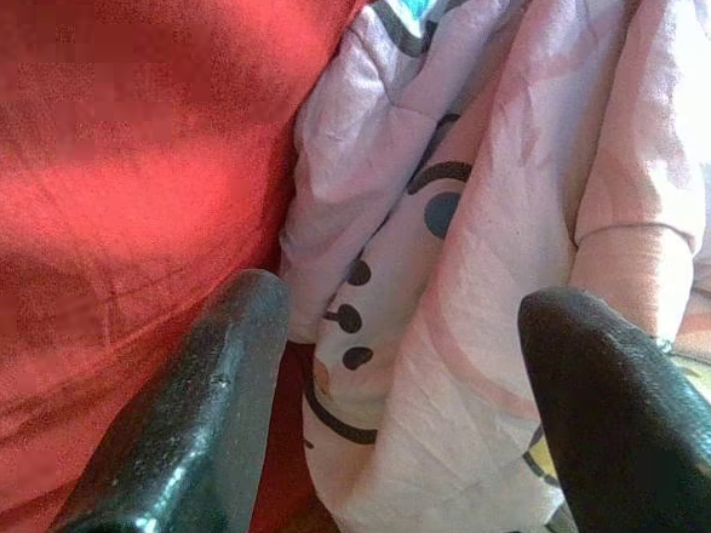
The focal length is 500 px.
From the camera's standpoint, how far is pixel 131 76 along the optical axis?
119 millimetres

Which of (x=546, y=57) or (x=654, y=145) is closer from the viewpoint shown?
(x=654, y=145)

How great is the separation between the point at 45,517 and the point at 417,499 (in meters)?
0.184

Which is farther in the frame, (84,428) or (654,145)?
(84,428)

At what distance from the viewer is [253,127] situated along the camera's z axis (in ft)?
0.633

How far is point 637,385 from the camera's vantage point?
2.52 inches

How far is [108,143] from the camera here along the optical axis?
0.124 metres

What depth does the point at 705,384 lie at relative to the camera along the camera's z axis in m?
0.258

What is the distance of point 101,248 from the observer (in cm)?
14.4

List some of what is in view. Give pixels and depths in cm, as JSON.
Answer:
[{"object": "quilt", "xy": [463, 228], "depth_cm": 20.9}, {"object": "red cover", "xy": [122, 167], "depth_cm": 13.3}]

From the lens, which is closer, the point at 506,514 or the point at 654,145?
the point at 654,145

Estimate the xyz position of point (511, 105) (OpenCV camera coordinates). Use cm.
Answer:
(6.6, -6.8, 20.5)

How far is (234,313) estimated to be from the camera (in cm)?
8.0

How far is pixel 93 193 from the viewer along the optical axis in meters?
0.128

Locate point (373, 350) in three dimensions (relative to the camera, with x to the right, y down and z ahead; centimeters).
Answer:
(1.0, 4.9, 28.5)

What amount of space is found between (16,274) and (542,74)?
19.9 centimetres

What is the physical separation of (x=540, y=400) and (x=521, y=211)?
0.121 metres

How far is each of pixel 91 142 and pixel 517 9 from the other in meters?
0.209
